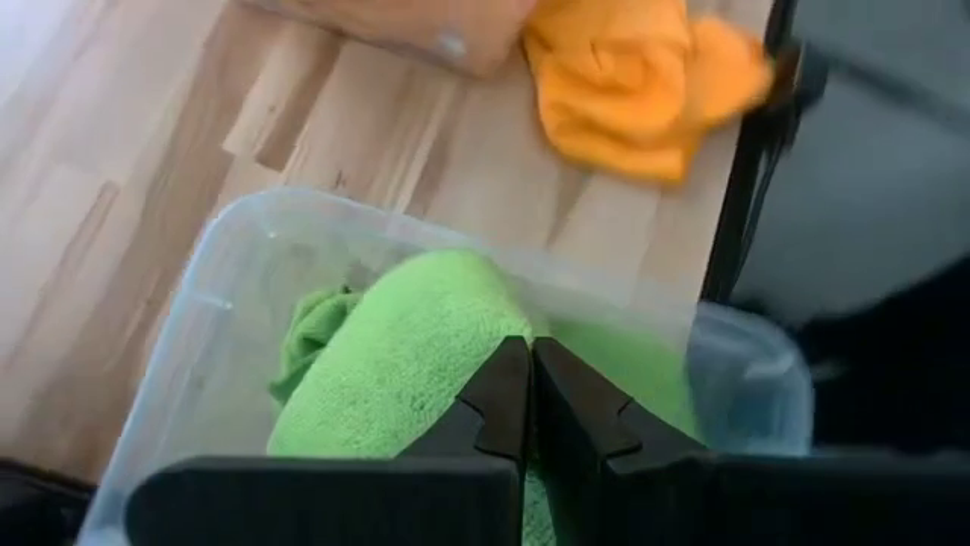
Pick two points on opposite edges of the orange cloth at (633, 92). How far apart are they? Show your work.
Physical size: about 18.0 cm
Edge pixels: (538, 92), (767, 92)
Size in the image = 767 - 538 = 229 px
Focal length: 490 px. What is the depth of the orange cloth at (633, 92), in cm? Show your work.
Distance from the camera = focal length * physical size / size in the image = 490 * 18.0 / 229 = 38.5 cm
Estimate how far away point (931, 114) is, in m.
1.546
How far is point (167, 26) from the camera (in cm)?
34.1
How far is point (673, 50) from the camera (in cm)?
35.3
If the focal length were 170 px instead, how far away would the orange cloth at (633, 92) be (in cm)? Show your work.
Distance from the camera = focal length * physical size / size in the image = 170 * 18.0 / 229 = 13.4 cm
